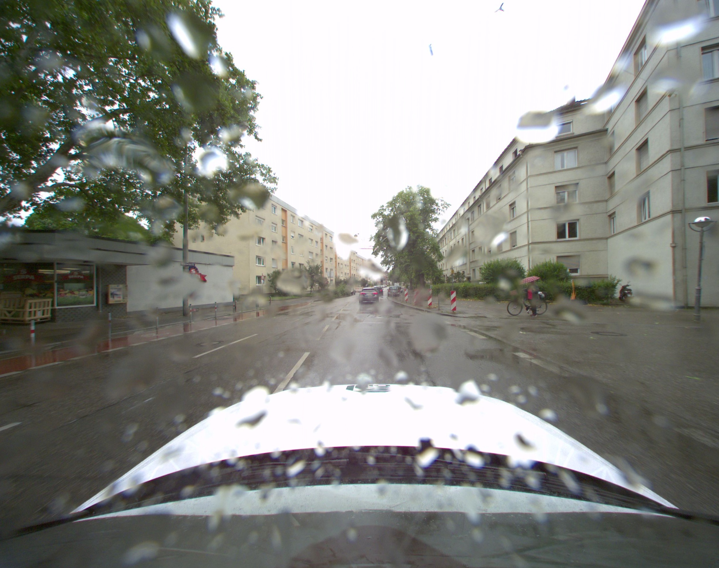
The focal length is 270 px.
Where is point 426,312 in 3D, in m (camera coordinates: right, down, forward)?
(3.85, 1.84, 16.78)

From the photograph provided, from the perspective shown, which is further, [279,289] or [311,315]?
[279,289]

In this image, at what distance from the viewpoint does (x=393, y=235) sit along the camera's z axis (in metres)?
40.2

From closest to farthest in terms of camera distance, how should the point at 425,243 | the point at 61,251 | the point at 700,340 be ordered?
the point at 700,340 → the point at 61,251 → the point at 425,243

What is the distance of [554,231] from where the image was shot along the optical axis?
2316 cm

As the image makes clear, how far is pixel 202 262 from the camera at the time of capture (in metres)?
21.0

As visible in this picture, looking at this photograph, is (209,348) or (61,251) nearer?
(209,348)

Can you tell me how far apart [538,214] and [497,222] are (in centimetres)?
856

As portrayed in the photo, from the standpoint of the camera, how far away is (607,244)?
2156cm

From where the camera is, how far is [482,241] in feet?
125

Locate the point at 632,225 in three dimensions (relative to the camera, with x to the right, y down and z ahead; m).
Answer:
(17.45, -3.64, 17.50)

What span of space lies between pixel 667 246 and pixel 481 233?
1027 inches

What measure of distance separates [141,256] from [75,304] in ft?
11.6

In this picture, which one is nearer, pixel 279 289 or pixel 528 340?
pixel 528 340

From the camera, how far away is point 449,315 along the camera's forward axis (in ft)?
54.0

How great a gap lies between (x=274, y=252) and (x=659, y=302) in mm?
40869

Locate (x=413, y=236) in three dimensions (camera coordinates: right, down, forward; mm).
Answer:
(6900, -6428, 38260)

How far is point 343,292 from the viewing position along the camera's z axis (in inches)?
1750

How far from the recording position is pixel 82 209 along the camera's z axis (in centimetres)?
1589

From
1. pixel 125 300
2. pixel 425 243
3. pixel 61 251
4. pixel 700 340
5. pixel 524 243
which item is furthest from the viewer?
pixel 425 243

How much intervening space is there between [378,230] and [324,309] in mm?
24916

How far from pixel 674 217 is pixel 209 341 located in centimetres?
2139

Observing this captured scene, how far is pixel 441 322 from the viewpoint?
16.5m
